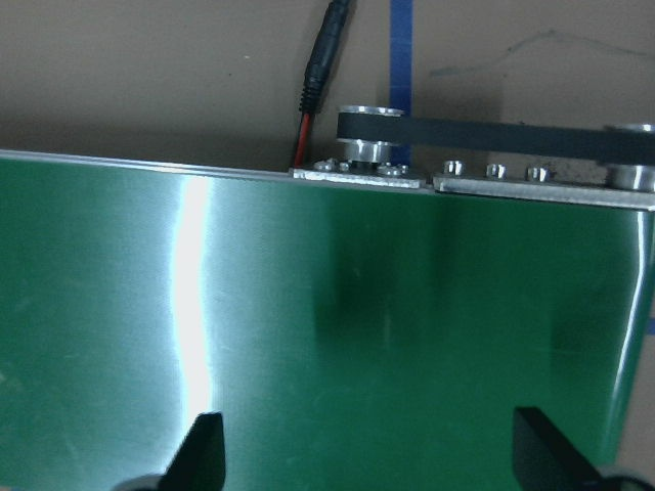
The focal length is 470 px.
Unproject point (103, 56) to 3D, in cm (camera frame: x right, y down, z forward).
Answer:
(-11.6, -9.4, 23.8)

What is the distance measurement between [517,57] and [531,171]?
3.05 inches

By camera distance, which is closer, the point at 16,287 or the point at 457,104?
the point at 16,287

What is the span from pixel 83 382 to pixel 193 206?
9.2 cm

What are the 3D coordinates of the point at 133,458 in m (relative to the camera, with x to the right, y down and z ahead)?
(-0.086, 0.093, 0.202)

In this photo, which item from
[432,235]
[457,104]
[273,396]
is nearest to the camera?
[432,235]

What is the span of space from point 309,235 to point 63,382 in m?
0.12

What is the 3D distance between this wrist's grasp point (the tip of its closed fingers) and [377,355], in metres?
0.03

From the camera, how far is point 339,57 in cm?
22.4

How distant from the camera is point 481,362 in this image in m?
0.17

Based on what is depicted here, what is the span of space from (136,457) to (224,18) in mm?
204

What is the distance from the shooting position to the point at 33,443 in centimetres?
20.7

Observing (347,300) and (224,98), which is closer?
(347,300)

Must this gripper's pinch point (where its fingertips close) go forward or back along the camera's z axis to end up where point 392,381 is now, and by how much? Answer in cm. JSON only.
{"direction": "forward", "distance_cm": 2.0}

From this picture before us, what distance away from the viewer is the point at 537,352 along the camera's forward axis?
0.17 metres

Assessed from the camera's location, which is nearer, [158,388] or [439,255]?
[439,255]

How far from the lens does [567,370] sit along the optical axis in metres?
0.17

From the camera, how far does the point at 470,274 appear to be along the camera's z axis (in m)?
0.17

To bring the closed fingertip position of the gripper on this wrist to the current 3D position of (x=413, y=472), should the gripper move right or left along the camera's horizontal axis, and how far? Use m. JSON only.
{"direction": "right", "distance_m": 0.021}

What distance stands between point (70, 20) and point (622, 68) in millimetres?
265

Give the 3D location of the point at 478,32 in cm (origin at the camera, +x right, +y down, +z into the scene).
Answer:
(6.6, -9.5, 21.4)

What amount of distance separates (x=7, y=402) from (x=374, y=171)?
0.615ft

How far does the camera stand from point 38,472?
209 millimetres

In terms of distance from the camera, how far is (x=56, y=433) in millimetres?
205

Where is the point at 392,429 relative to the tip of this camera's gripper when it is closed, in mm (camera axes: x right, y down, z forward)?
(12, 12, 23)

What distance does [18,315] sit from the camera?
19.7cm

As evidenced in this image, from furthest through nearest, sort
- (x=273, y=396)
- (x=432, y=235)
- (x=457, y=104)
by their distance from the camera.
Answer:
(x=457, y=104) > (x=273, y=396) > (x=432, y=235)
